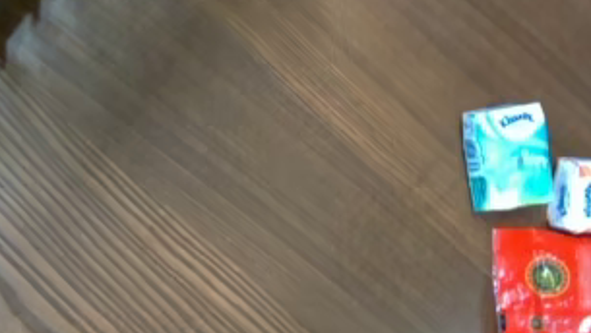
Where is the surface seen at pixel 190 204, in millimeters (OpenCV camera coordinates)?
(-74, 26, 434)

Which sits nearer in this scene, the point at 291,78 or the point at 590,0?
the point at 291,78

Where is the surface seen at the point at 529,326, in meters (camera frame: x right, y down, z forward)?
(0.168, 0.117, 0.485)

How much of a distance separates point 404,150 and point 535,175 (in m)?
0.091

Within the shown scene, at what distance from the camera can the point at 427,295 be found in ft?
1.576

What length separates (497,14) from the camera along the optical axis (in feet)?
1.614

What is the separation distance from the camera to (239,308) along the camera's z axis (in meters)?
0.444

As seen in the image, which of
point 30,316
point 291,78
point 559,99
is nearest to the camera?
point 30,316

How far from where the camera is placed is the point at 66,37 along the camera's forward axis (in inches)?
16.16

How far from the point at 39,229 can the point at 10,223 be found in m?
0.020

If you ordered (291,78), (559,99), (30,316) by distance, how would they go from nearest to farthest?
(30,316)
(291,78)
(559,99)

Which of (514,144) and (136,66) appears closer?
(136,66)

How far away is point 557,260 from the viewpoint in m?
0.486

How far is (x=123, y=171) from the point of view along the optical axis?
0.422m

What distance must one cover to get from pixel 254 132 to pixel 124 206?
10.4 cm

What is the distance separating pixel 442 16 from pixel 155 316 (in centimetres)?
30.0

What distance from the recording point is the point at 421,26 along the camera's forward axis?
0.477m

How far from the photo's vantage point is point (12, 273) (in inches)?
15.86

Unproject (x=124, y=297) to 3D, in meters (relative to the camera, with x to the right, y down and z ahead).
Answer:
(-0.118, 0.090, 0.423)

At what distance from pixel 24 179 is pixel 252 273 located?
0.171 meters

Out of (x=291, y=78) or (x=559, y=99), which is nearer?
(x=291, y=78)

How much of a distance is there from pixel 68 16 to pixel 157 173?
4.84 inches

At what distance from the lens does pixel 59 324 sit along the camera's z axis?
0.412 meters
